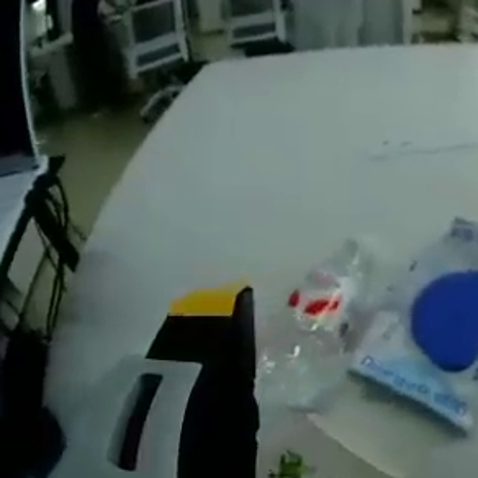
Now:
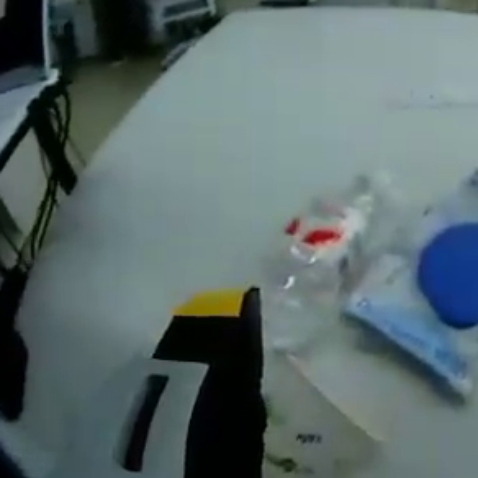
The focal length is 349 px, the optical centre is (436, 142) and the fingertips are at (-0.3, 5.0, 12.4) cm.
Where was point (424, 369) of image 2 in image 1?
[427, 412]
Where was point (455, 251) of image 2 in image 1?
[444, 300]
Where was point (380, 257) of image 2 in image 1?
[375, 315]
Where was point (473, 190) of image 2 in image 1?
[454, 240]
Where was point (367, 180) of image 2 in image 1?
[355, 244]
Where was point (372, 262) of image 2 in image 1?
[368, 321]
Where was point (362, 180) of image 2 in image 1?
[351, 245]
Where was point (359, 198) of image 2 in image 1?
[350, 264]
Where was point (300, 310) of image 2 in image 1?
[310, 373]
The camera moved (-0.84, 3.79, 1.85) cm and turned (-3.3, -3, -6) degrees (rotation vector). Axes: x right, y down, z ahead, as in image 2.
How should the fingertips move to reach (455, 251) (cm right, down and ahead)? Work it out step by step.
Match in image 1: (444, 300)
Lens distortion: too large to triangulate
Depth ≈ 28.3 cm
Right of the camera ≈ 1.6 cm
Down from the camera ≈ 9.2 cm
From the fingertips = (right, down, depth) - fingertips = (1.6, 9.2, 28.3) - (-0.3, 5.0, 12.4) = (1.9, 4.2, 15.9) cm
Would closing now pinch that exact spot? no
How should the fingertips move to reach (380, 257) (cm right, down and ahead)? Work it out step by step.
Match in image 1: (375, 315)
Lens distortion: too large to triangulate
Depth ≈ 26.5 cm
Right of the camera ≈ -4.5 cm
Down from the camera ≈ 9.2 cm
From the fingertips = (right, down, depth) - fingertips = (-4.5, 9.2, 26.5) - (-0.3, 5.0, 12.4) = (-4.2, 4.2, 14.1) cm
Would closing now pinch that exact spot? no
